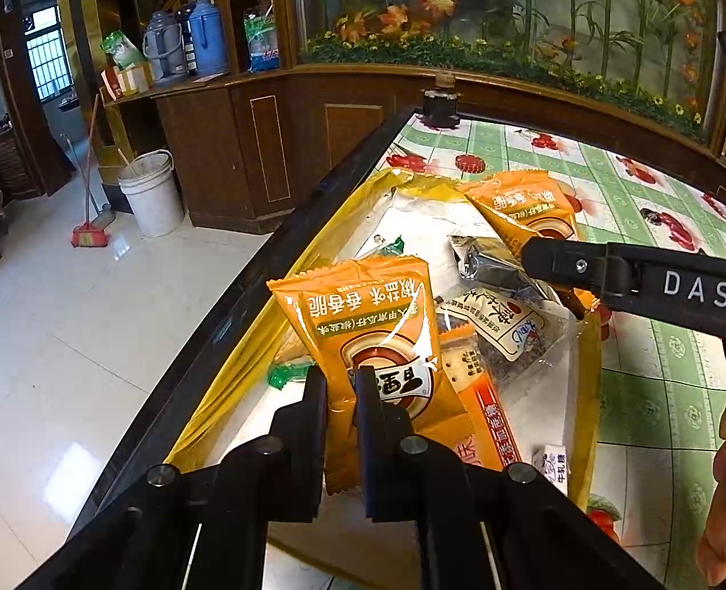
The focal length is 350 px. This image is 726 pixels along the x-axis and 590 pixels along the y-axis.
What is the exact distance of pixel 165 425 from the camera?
7.06 inches

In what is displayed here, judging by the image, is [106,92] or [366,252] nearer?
[366,252]

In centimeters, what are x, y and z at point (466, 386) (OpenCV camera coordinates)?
(5.0, 4.4, 15.9)

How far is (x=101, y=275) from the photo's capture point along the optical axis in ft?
4.621

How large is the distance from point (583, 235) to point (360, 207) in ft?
0.787

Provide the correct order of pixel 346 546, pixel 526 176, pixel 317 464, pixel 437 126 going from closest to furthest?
pixel 317 464 → pixel 346 546 → pixel 526 176 → pixel 437 126

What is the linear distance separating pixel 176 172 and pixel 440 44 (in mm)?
1394

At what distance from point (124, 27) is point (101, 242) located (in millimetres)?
1217

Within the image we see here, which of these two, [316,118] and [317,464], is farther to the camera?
[316,118]

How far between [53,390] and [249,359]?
4.666ft

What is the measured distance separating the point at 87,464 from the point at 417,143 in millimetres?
1271

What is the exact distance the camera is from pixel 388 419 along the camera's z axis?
0.309 ft

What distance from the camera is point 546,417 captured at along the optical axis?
7.15 inches

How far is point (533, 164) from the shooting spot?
0.434m

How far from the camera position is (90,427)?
2.857ft

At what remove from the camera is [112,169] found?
1.595 metres

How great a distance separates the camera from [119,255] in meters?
1.512

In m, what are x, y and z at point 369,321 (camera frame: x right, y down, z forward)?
(0.002, 0.009, 0.128)

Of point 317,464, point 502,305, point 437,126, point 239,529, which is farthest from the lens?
point 437,126

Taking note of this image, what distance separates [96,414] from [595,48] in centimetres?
219.2

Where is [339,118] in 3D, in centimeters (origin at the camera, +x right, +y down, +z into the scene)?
(-8.5, -67.6, 123.4)

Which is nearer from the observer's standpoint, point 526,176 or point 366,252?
point 526,176

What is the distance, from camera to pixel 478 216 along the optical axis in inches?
11.85
